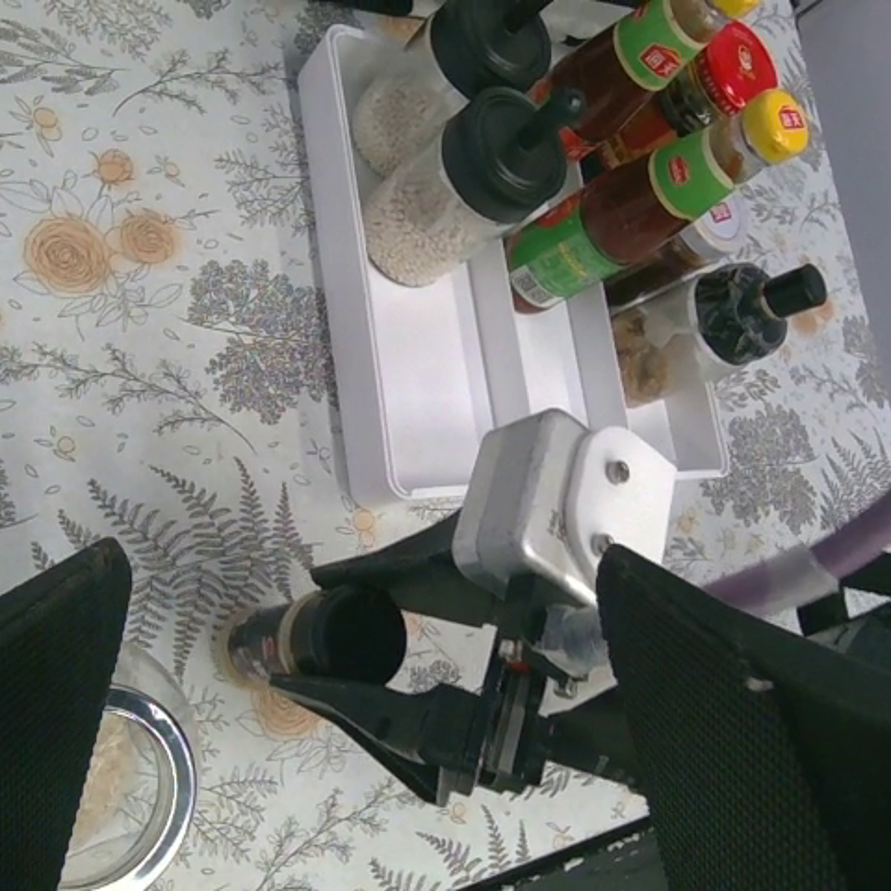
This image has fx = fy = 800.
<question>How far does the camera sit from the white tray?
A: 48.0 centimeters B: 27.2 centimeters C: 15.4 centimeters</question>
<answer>A</answer>
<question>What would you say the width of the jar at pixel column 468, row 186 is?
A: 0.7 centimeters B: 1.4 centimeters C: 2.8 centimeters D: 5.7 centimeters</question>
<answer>D</answer>
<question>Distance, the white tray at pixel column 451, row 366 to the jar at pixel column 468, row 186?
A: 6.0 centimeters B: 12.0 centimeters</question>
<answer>B</answer>
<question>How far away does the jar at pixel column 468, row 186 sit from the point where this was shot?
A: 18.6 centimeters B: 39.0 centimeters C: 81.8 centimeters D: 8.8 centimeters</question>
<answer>B</answer>
